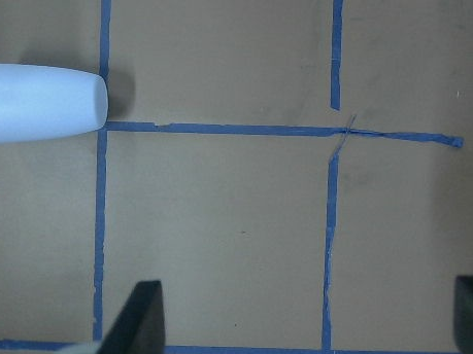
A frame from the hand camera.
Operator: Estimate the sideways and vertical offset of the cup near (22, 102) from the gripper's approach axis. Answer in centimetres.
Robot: left by 23.8 centimetres / up by 4.2 centimetres
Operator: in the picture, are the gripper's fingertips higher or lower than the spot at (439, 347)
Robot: higher
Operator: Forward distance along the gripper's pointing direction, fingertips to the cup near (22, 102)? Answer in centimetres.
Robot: 27.5 centimetres
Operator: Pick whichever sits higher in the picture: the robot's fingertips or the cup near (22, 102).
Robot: the cup near (22, 102)
